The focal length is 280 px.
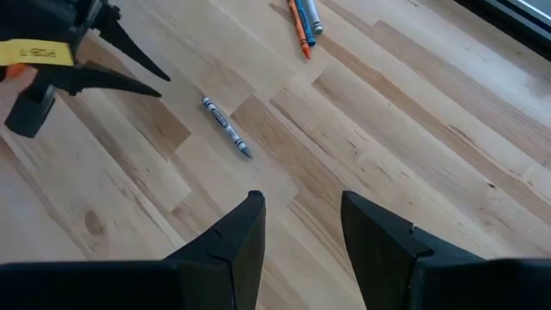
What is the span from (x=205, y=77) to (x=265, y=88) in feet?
0.251

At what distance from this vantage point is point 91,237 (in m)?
0.316

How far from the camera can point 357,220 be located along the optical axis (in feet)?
0.286

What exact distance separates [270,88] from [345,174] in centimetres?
13.1

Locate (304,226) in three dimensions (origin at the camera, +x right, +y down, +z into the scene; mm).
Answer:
(25, 74, 291)

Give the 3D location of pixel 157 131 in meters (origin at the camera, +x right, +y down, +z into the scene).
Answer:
(-0.148, -0.029, 0.331)

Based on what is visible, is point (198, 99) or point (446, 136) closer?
point (446, 136)

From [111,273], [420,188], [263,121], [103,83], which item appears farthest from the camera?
[263,121]

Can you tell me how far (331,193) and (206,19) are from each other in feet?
0.878

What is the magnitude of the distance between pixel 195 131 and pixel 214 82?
2.52 inches

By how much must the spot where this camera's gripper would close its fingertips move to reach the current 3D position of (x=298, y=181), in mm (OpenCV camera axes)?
(8, 9, 191)

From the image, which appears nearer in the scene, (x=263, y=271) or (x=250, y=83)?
(x=263, y=271)

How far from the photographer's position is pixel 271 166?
1.007 feet

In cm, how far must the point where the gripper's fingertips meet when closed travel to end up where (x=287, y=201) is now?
19.1

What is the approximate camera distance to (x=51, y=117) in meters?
0.352

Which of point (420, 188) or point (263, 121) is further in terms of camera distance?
point (263, 121)

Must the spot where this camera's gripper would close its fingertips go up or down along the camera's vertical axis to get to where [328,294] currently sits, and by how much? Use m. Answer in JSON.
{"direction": "down", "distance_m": 0.120}

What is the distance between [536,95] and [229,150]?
13.10 inches

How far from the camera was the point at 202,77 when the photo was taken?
338 millimetres

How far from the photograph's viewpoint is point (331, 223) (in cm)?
28.8

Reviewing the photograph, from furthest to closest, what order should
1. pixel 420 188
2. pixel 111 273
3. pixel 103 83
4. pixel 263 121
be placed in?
pixel 263 121, pixel 420 188, pixel 103 83, pixel 111 273

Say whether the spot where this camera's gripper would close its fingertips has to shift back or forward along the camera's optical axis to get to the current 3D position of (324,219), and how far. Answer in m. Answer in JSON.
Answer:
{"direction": "forward", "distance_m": 0.181}

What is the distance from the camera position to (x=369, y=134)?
301 millimetres

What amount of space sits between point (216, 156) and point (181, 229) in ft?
0.293

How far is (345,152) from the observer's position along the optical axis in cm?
30.0

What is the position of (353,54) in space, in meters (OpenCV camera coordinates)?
(0.084, -0.117, 0.321)

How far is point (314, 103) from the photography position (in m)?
0.315
